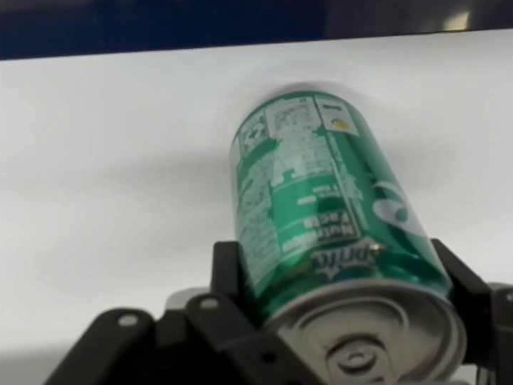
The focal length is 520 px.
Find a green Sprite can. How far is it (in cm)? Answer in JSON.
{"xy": [349, 284], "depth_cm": 12.4}
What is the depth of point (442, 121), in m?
0.24
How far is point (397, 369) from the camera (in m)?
0.14
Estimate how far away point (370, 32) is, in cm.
19.8
